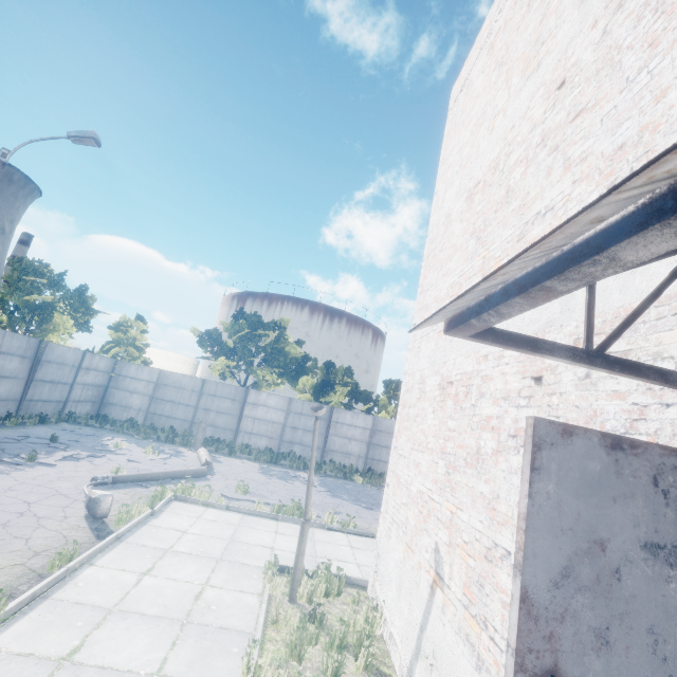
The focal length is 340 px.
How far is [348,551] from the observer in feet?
28.0

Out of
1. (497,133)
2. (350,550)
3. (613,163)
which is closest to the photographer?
(613,163)

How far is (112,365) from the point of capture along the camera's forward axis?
2178 centimetres

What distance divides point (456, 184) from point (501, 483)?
599 cm

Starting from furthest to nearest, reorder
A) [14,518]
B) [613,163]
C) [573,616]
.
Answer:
1. [14,518]
2. [613,163]
3. [573,616]

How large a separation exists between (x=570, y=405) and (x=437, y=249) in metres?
5.24

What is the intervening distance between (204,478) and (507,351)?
12087 millimetres

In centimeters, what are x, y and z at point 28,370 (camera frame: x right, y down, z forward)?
(-1423, 148, 1552)

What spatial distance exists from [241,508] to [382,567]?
5032 mm

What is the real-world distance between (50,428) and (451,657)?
17.6m

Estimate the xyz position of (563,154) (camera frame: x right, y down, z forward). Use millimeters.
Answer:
(2388, -1950, 3596)

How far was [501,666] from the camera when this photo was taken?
281cm

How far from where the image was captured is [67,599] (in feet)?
15.4

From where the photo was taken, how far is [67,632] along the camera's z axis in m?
4.14

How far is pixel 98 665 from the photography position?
12.4 feet

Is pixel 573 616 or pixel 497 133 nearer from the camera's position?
pixel 573 616

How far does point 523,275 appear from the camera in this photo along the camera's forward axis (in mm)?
1104

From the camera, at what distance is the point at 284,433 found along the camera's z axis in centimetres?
2238

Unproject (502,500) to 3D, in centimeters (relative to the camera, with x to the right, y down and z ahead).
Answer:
(159, 157, 328)

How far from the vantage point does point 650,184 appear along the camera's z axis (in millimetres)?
635

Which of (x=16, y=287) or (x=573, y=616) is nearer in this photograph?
(x=573, y=616)

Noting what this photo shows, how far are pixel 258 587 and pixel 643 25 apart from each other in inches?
344

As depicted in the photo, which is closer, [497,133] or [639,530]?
[639,530]
